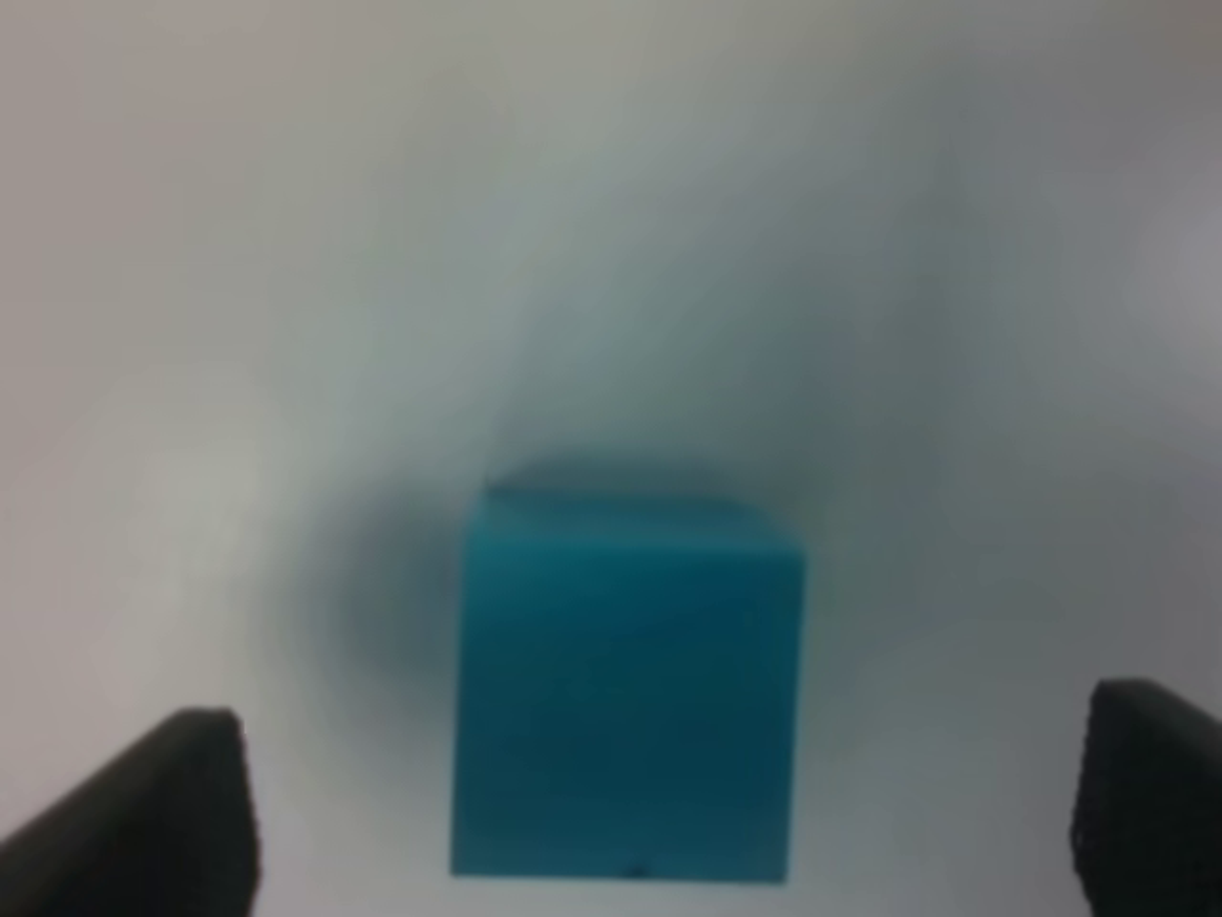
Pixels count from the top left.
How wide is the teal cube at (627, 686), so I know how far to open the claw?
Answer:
I'd estimate 37 mm.
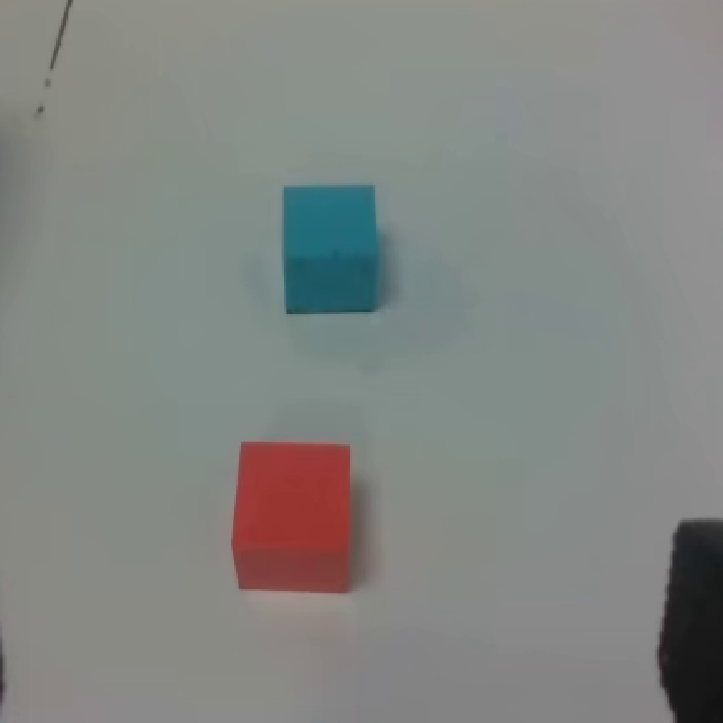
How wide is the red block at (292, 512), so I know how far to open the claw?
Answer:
I'd estimate 38 mm.
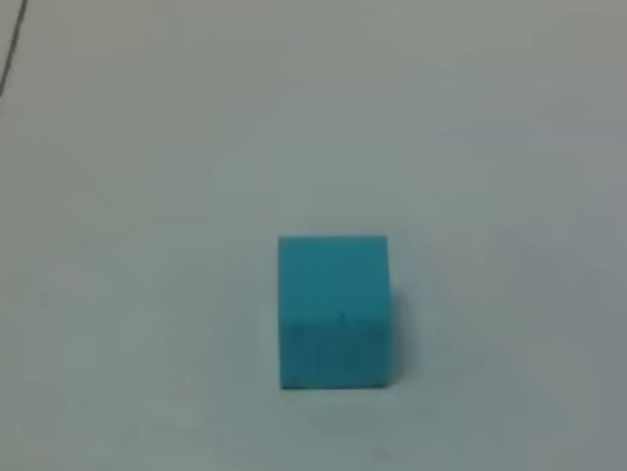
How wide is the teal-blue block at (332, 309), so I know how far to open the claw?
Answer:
I'd estimate 37 mm.
